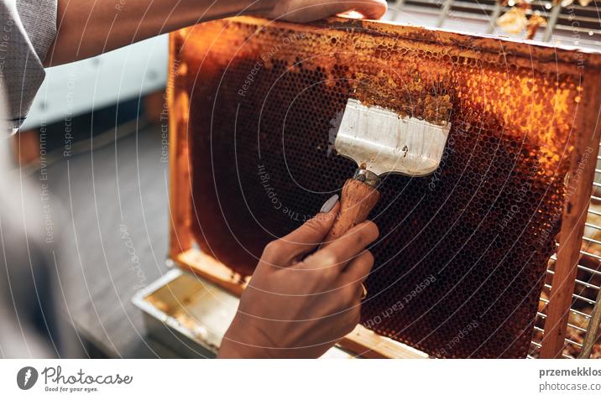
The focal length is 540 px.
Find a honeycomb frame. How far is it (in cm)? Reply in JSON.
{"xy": [423, 58], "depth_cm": 45.7}
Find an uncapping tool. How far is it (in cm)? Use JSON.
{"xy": [381, 155], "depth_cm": 46.2}
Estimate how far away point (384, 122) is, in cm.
46.4
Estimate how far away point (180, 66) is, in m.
0.588
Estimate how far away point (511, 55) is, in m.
0.416
